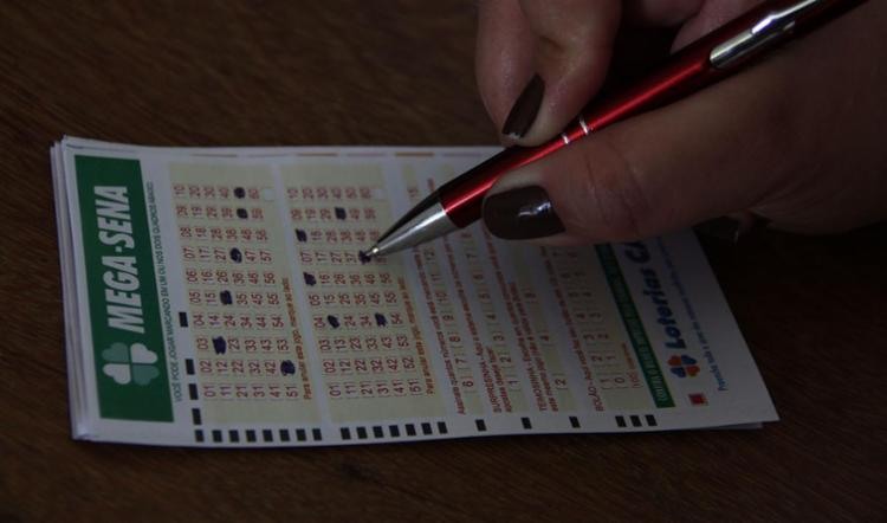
Prompt: Would the lottery ticket at pixel (347, 333) make it through a 34 mm-wide passage?
Response: no

Prompt: Please, the length of the lottery ticket at pixel (347, 333)?
Response: 170 mm

